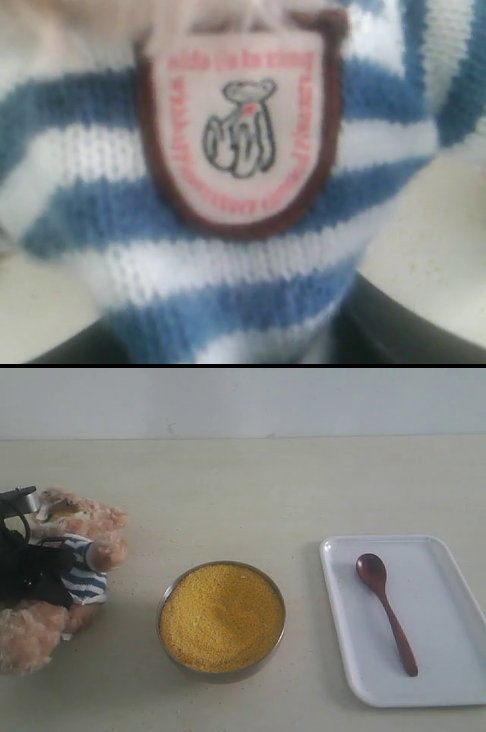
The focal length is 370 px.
What is the distance between the point at (29, 289) and the point at (25, 341), measured point to point, in cm? Just the number.
Answer: 2.3
Between the point at (36, 338) and the point at (25, 299), how far is it, in cm? Just the number.
Answer: 1.8
What distance is the point at (29, 289) from the camera at, in cm? Just the number.
Answer: 15.4
Which is closer to the camera if you compare the point at (406, 231) and the point at (36, 338)?
Answer: point at (36, 338)
What's the z-distance of the point at (30, 331) from the camera, in cm? Just the number.
Answer: 15.7
Based on this photo, what's the distance between the point at (406, 231) and the point at (30, 331), in cm? Just the number.
Answer: 17.7
What distance is the point at (25, 299) from the camera at, in cm? Just the number.
Answer: 15.4
How far away from the viewer does the point at (25, 341) sit, in cm? Just the number.
Answer: 15.7
